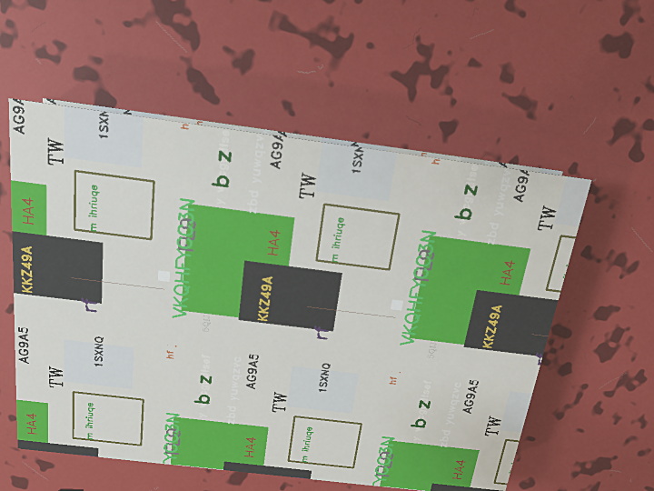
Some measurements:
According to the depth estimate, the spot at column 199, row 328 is 6.8 inches from the camera.
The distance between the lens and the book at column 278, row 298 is 6.7 inches.
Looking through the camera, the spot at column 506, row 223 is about 6.5 inches away.
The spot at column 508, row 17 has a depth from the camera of 6.6 inches.
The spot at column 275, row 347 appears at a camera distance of 6.9 inches.
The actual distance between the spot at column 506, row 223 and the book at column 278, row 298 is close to 3.0 inches.
